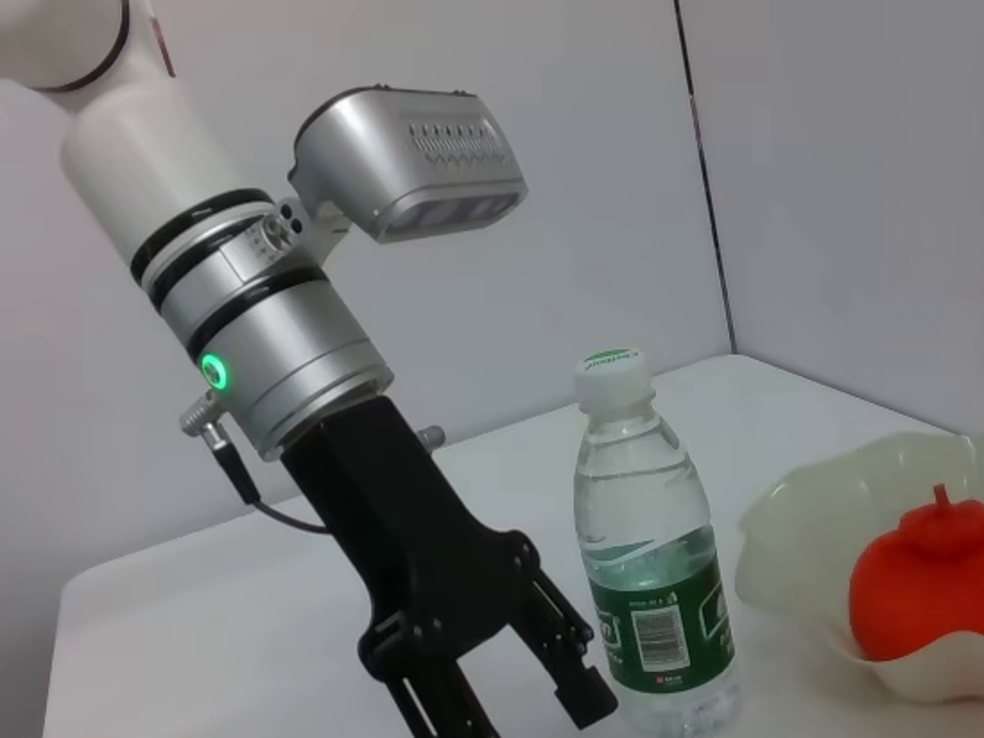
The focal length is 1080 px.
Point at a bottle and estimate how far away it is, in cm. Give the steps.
Position in the image: (646, 540)
Opposite edges: (609, 351), (686, 735)
Span in the image = sqrt((686 - 609)**2 + (735 - 351)**2) = 392 px
True span ~ 17.9 cm
Depth = focal length * true span / span in the image = 1080 * 17.9 / 392 = 49.3 cm
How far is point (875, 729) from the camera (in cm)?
47.4
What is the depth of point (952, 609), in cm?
46.7
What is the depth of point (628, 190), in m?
0.915
